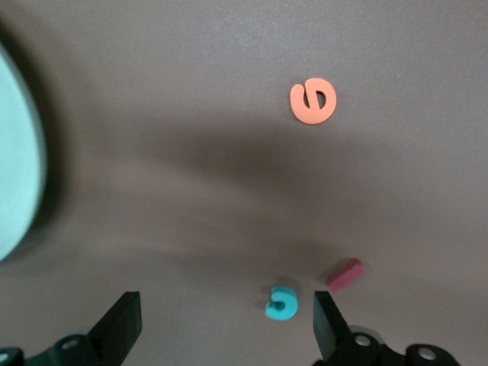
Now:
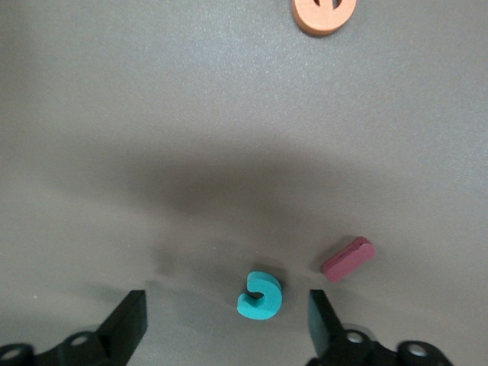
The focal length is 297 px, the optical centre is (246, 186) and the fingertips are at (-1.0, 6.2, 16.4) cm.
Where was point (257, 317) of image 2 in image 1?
[280, 318]
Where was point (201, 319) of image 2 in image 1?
[240, 319]
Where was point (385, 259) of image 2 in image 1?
[373, 275]
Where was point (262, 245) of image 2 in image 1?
[281, 267]
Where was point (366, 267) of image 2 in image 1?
[359, 281]
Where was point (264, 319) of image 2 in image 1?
[285, 319]
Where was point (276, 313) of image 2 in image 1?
[294, 314]
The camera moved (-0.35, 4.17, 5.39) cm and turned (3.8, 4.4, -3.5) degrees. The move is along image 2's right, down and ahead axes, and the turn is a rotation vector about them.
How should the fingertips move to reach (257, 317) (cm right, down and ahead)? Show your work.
Same point in image 1: (280, 318)
Lens distortion: small
Without the rotation = (280, 318) rotated by (-3.8, -4.4, 3.5) degrees = (249, 343)
Shift in y = 343 - 317 = 26 px
Pixels from centre = 343 - 186 = 157 px
Depth = (focal length * move down - pixels from centre * move ahead) / shift = (297 * 4.17 - 157 * 5.39) / 26 = (1238.49 - 846.23) / 26 = 392.26 / 26 = 15.1 cm
Right of the camera = (x - centre x) * depth / focal length = (257 - 246) * 15.1 / 297 = 0.6 cm
Down from the camera = (y - centre y) * depth / focal length = (317 - 186) * 15.1 / 297 = 6.7 cm
From the fingertips = (right, down, depth) - fingertips = (0.6, 6.7, 15.1) - (-1.0, 6.2, 16.4) = (1.6, 0.5, -1.3) cm
Between the fingers? yes
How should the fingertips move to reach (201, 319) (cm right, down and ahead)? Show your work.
Same point in image 1: (240, 319)
Lens distortion: small
Without the rotation = (240, 319) rotated by (-3.8, -4.4, 3.5) degrees = (207, 343)
Shift in y = 343 - 319 = 24 px
Pixels from centre = 343 - 186 = 157 px
Depth = (focal length * move down - pixels from centre * move ahead) / shift = (297 * 4.17 - 157 * 5.39) / 24 = (1238.49 - 846.23) / 24 = 392.26 / 24 = 16.3 cm
Right of the camera = (x - centre x) * depth / focal length = (201 - 246) * 16.3 / 297 = -2.5 cm
Down from the camera = (y - centre y) * depth / focal length = (319 - 186) * 16.3 / 297 = 7.3 cm
From the fingertips = (right, down, depth) - fingertips = (-2.5, 7.3, 16.3) - (-1.0, 6.2, 16.4) = (-1.5, 1.1, -0.1) cm
Between the fingers? maybe
